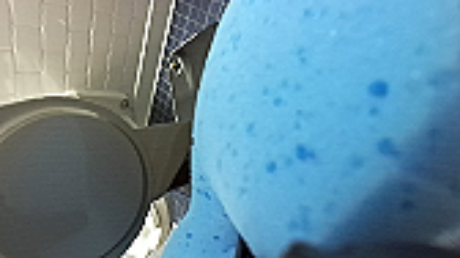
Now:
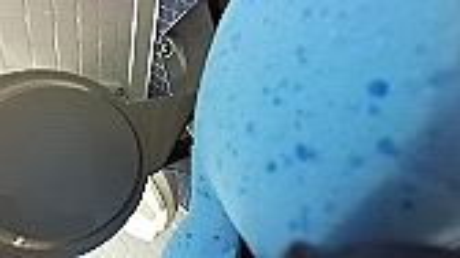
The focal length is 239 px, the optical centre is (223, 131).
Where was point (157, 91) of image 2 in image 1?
[162, 105]
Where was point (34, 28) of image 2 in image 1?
[48, 38]
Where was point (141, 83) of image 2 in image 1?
[146, 97]
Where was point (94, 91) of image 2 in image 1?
[103, 117]
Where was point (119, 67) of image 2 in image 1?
[126, 79]
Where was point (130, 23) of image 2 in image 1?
[140, 39]
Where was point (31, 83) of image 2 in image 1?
[48, 109]
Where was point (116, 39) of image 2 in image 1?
[126, 53]
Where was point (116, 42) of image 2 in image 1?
[126, 56]
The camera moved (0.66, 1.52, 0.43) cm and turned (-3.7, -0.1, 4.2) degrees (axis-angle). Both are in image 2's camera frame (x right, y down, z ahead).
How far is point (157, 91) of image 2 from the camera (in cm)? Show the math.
Match in image 1: (162, 105)
Lens distortion: small
Without the rotation = (162, 105) rotated by (3.7, 0.1, -4.2) degrees = (160, 94)
Shift in x = 160 - 157 = 3 px, too small to triangulate
Estimated depth ≈ 110.2 cm
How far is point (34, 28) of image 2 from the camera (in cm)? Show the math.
Match in image 1: (48, 38)
Lens distortion: small
Without the rotation = (48, 38) rotated by (3.7, 0.1, -4.2) degrees = (37, 33)
Shift in y = 33 - 28 = 5 px, too small to triangulate
Estimated depth ≈ 78.8 cm
